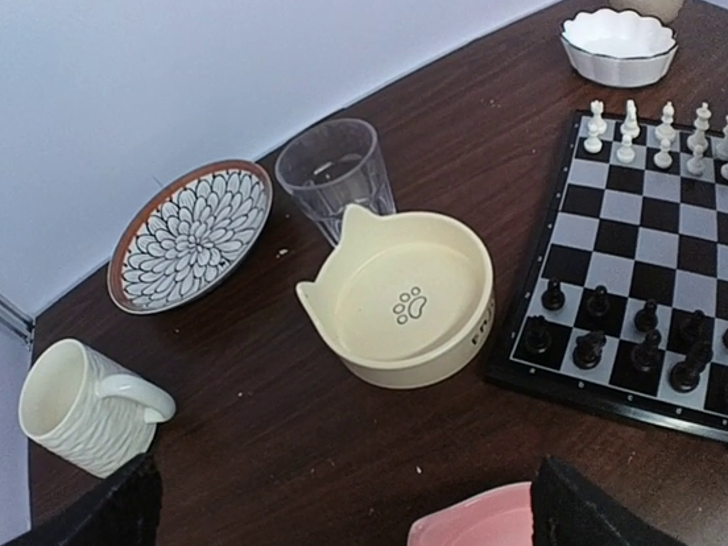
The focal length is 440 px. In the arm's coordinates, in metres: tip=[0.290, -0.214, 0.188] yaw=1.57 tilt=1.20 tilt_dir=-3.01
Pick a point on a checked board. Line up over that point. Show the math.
Checked board: pixel (649, 231)
Spot straight below the gripper: (445, 544)
Gap right in the picture ≈ 0.180 m
Gap up in the picture ≈ 0.173 m
Picture right, in the arm's axes = (cos(yaw), sin(yaw)) = (cos(1.57), sin(1.57)) = (0.001, 1.000)
Picture up, in the arm's axes = (-sin(yaw), cos(yaw)) = (-1.000, 0.001)
Move = gap right * picture right + gap up * picture up = 0.180 * (0.001, 1.000) + 0.173 * (-1.000, 0.001) = (-0.173, 0.180) m
Target = tip + move = (0.290, -0.214) + (-0.173, 0.180) = (0.117, -0.034) m
Length of the move = sqrt((-0.173)^2 + 0.180^2) = 0.250 m
Already lined up (within 0.02 m)? 0.250 >= 0.02, so no
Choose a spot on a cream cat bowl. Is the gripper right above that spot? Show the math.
Cream cat bowl: pixel (400, 300)
Spot straight below the gripper: (445, 544)
Gap right in the picture ≈ -0.014 m
Gap up in the picture ≈ 0.172 m
Picture right, in the arm's axes = (cos(yaw), sin(yaw)) = (cos(1.57), sin(1.57)) = (0.001, 1.000)
Picture up, in the arm's axes = (-sin(yaw), cos(yaw)) = (-1.000, 0.001)
Move = gap right * picture right + gap up * picture up = -0.014 * (0.001, 1.000) + 0.172 * (-1.000, 0.001) = (-0.172, -0.014) m
Target = tip + move = (0.290, -0.214) + (-0.172, -0.014) = (0.118, -0.228) m
Length of the move = sqrt((-0.172)^2 + (-0.014)^2) = 0.173 m
Lined up (within 0.02 m)? 0.173 >= 0.02, so no
